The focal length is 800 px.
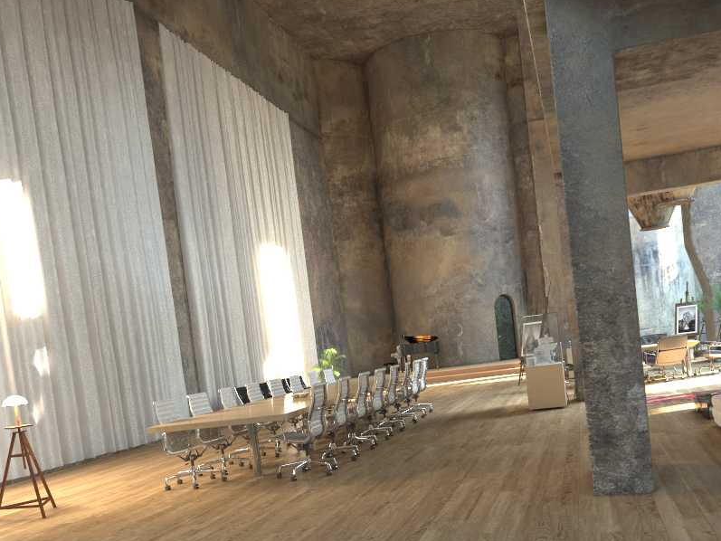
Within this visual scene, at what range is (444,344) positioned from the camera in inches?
1082

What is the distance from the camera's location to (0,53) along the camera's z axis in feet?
42.0

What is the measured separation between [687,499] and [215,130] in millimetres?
16543

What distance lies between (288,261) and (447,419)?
11.4 m

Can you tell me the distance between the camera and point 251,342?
783 inches

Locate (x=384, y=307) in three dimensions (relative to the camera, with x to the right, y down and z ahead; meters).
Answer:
(0.90, 1.36, 29.56)

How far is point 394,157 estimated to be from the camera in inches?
1134

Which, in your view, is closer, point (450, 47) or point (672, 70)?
point (672, 70)

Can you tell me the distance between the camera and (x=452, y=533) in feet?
17.2

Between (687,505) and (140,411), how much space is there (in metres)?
11.3

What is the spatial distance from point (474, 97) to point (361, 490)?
22.7m

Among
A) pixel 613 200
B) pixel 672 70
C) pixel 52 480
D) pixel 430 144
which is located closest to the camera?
pixel 613 200

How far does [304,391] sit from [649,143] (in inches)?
256

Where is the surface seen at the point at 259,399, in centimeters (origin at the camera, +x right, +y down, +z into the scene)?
(-151, 191, 1177)

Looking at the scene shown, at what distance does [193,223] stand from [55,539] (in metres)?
11.7

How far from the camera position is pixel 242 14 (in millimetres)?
23563

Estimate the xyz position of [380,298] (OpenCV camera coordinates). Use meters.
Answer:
(0.73, 1.02, 29.46)

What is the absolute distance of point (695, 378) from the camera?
49.1 feet

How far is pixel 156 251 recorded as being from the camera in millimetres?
16294

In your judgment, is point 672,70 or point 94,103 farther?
point 94,103

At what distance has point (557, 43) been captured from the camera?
6.17 metres

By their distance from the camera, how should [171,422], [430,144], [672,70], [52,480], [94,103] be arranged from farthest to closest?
[430,144]
[94,103]
[52,480]
[171,422]
[672,70]

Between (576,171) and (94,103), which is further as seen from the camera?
(94,103)
